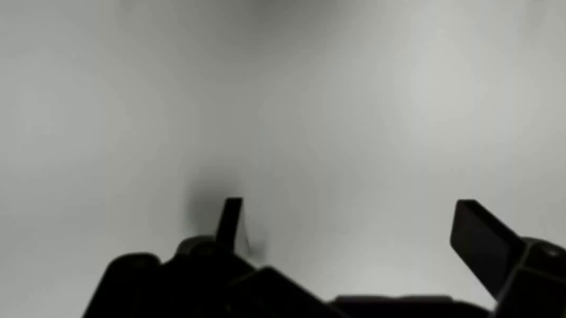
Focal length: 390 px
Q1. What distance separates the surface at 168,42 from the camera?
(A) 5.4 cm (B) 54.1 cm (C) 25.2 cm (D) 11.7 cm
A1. B

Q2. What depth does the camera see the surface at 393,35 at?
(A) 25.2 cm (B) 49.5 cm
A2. B

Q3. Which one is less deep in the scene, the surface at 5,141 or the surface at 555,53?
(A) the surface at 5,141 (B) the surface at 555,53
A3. B

